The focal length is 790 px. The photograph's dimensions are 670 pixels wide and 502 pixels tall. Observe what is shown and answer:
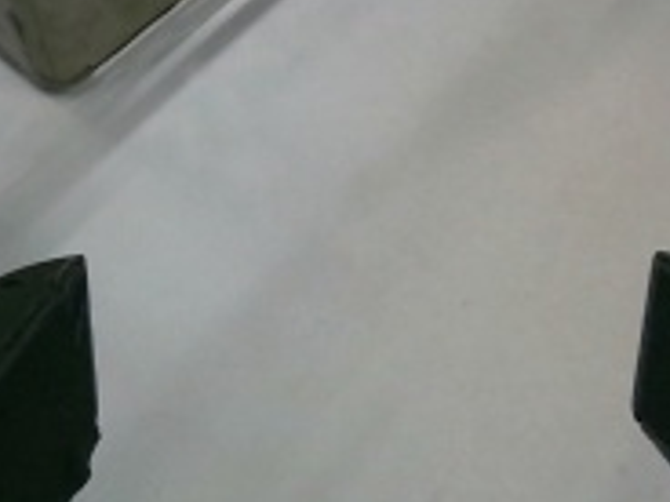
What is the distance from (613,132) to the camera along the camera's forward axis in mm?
245

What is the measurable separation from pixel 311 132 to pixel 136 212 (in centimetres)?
5.7

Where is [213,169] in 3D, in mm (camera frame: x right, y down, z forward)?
(-35, -23, 225)

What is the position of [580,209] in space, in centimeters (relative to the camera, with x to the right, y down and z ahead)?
(7.1, -1.2, 23.1)

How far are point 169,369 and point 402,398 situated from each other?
0.059 m

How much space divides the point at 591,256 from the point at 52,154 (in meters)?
0.155

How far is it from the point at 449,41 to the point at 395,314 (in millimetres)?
97

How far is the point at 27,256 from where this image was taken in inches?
8.15

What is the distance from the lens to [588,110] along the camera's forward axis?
248mm

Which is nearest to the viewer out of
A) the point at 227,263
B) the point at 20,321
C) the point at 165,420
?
the point at 20,321

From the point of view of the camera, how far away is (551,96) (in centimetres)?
24.9

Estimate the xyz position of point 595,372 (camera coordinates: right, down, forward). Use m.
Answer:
(0.068, 0.032, 0.209)

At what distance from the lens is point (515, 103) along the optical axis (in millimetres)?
246

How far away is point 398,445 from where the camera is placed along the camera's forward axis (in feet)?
0.641

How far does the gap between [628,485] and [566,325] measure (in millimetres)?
43

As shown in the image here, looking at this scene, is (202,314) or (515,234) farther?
(515,234)

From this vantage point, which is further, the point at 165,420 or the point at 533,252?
the point at 533,252

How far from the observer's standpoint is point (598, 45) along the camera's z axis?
0.260 meters

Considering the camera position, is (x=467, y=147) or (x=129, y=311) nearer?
(x=129, y=311)

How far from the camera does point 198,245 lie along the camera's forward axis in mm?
214

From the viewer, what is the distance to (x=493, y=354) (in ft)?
0.683

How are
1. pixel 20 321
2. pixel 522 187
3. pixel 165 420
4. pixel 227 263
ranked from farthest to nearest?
pixel 522 187 → pixel 227 263 → pixel 165 420 → pixel 20 321

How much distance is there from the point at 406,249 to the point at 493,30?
0.087 m
